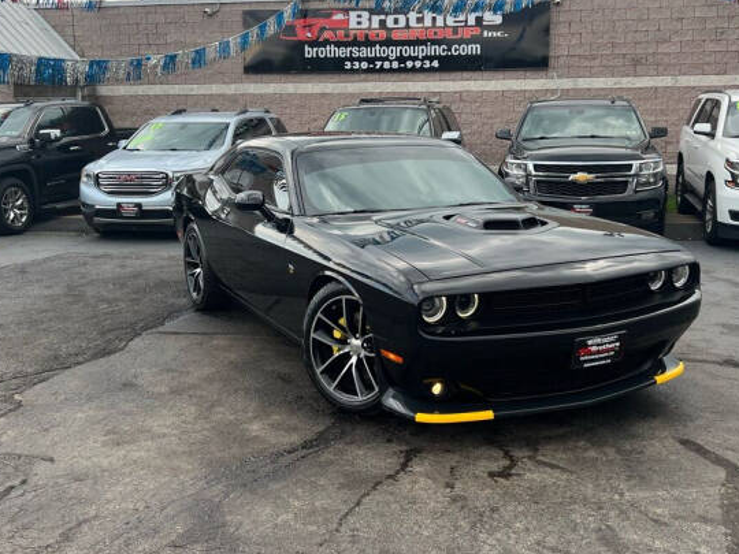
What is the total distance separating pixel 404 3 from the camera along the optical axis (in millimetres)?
12064

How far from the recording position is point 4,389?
5299 millimetres

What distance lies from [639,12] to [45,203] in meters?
11.4

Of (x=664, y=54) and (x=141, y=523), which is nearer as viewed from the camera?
(x=141, y=523)

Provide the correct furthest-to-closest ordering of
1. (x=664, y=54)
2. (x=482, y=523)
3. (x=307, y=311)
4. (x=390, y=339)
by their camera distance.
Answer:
(x=664, y=54) > (x=307, y=311) > (x=390, y=339) > (x=482, y=523)

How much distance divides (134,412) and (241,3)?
14.9 m

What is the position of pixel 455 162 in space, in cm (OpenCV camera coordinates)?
(60, -81, 594)

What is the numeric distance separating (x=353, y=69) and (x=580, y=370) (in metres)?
14.6

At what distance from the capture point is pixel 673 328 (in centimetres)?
438

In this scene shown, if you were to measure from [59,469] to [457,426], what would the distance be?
1.97 m

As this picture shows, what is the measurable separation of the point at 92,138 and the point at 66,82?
321 cm

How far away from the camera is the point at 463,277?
3.90 m

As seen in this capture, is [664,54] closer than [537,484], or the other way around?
[537,484]

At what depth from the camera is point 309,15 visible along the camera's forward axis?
699 inches

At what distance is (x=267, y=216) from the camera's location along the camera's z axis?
218 inches

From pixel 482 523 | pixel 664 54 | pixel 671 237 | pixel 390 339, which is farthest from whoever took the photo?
pixel 664 54

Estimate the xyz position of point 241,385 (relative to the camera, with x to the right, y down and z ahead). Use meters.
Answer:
(-0.79, 0.67, 5.29)

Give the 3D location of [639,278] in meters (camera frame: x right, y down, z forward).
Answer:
(1.38, 0.01, 4.26)

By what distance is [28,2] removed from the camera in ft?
46.1

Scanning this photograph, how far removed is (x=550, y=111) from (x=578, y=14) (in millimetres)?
5975

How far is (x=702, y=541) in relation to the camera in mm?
3194

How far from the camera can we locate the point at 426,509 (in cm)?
353

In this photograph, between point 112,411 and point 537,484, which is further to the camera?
point 112,411
